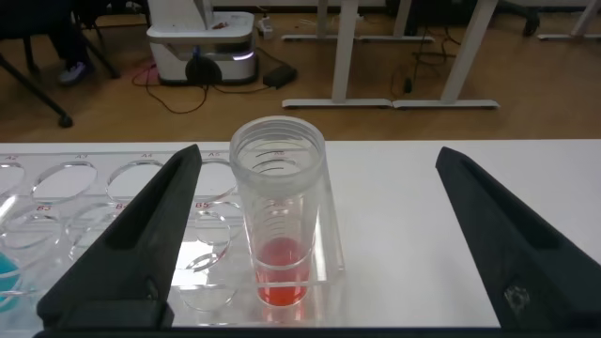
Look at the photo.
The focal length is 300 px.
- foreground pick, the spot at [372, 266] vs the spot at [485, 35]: spot at [372, 266]
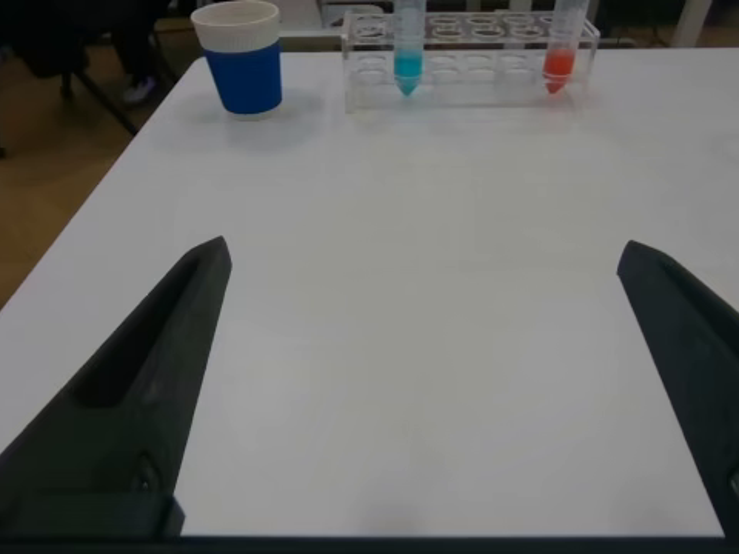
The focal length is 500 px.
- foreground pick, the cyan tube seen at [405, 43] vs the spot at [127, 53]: cyan tube seen at [405, 43]
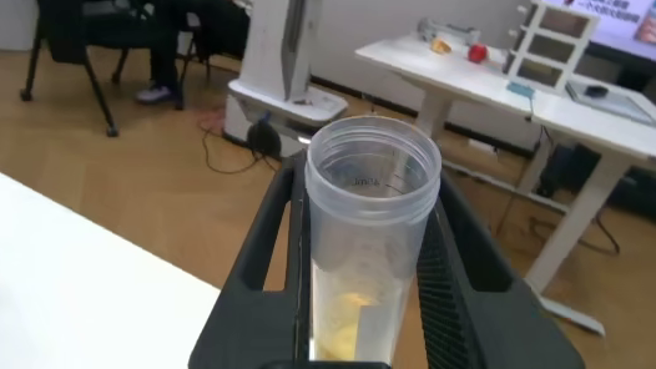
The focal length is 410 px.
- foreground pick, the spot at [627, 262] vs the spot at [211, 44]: spot at [627, 262]
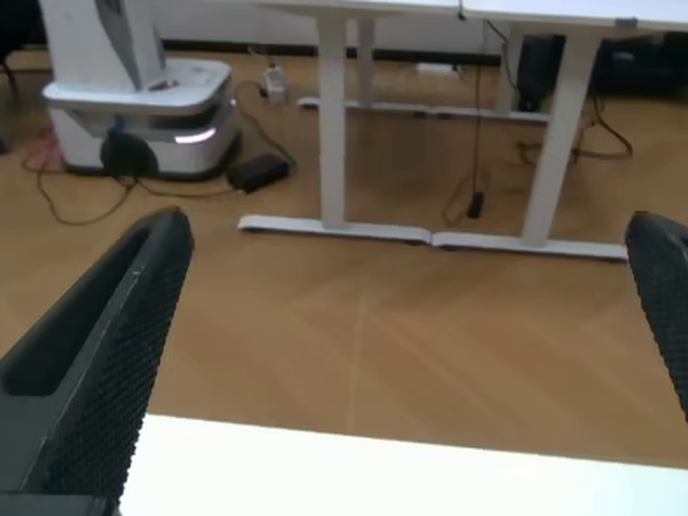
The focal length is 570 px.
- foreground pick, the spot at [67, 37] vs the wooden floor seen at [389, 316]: wooden floor seen at [389, 316]
